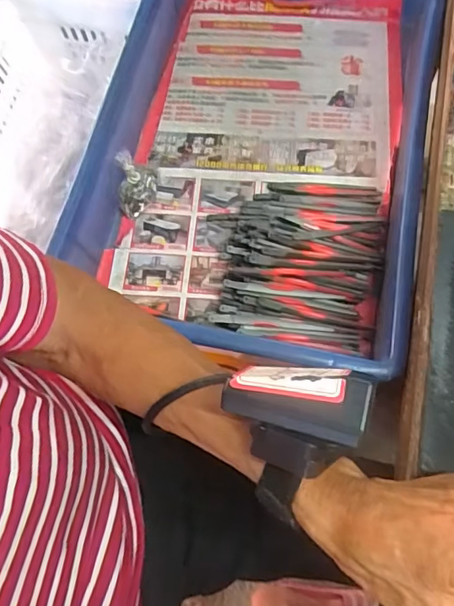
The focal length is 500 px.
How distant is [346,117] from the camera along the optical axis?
0.493 meters

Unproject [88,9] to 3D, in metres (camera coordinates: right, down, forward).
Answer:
(-0.159, -0.339, 0.584)

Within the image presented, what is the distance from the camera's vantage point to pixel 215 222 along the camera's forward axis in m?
0.471

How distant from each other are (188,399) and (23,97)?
52.7 cm

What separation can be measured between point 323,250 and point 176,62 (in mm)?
272

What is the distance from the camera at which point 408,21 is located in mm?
496

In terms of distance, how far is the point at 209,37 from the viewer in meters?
0.532

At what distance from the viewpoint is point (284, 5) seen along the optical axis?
20.95 inches

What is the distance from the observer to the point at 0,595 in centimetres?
25.6

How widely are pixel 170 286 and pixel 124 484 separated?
0.568ft

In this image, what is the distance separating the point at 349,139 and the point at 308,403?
0.339 metres

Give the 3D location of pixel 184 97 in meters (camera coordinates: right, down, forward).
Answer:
(-0.043, -0.211, 0.514)

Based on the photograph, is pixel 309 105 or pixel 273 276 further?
pixel 309 105

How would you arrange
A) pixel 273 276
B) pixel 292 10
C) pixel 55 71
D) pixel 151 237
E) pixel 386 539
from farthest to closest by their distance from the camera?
pixel 55 71
pixel 292 10
pixel 151 237
pixel 273 276
pixel 386 539

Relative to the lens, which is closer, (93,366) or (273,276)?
(93,366)

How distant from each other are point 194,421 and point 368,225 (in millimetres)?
257

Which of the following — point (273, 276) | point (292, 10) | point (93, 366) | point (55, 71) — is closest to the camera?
point (93, 366)

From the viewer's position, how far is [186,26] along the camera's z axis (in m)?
0.540

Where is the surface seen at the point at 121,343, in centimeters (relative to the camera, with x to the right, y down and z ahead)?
(-6.0, 2.3, 29.6)

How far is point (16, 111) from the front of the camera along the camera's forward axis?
0.640 meters

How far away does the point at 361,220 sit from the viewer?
0.444m

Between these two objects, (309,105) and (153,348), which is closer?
(153,348)

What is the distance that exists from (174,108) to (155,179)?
0.294 ft
